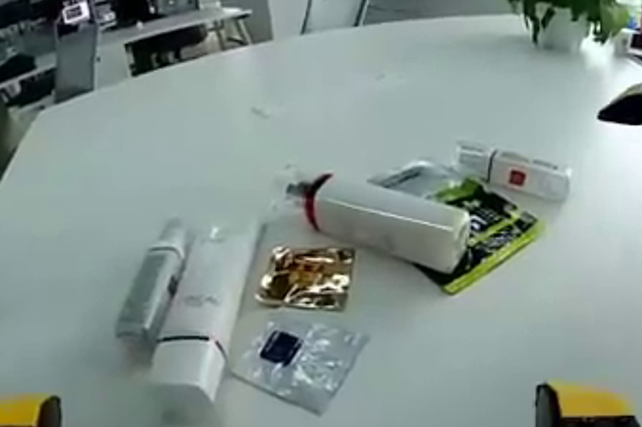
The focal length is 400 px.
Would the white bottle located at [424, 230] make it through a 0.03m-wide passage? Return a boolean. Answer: false
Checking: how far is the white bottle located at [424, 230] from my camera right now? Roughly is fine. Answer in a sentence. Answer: The white bottle located at [424, 230] sits about 0.27m away.
